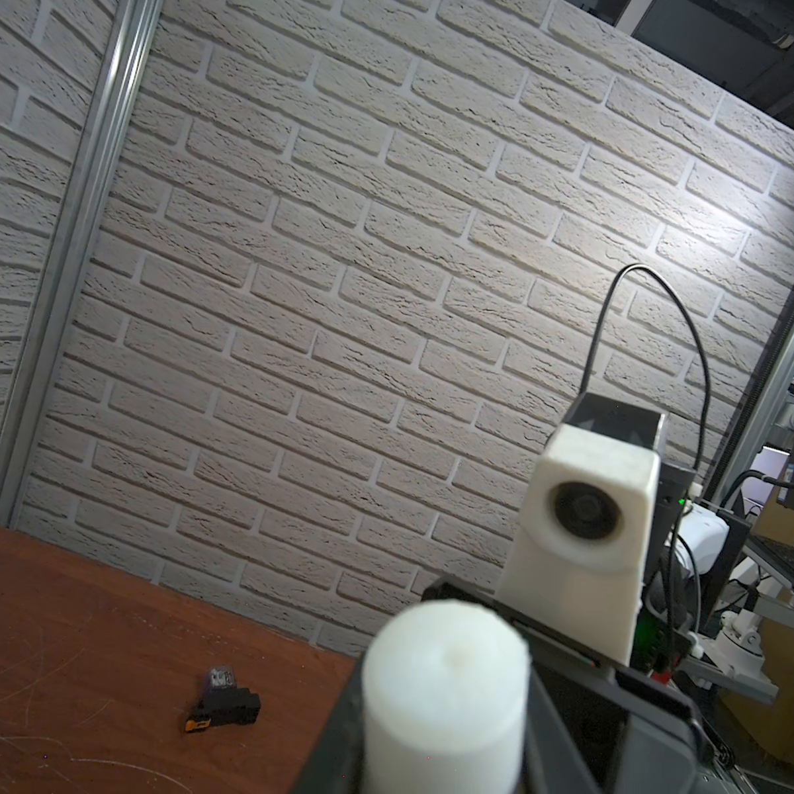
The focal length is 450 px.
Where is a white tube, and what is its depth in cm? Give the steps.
Location: (447, 657)
Endpoints: (363, 697), (527, 697)
Span in the image = 527 - 363 = 164 px
Physical span ≈ 2.5 cm
Distance = focal length * physical span / span in the image = 450 * 2.5 / 164 = 6.9 cm
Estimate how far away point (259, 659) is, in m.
0.611
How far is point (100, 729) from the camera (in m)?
0.447
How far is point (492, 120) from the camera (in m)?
0.623
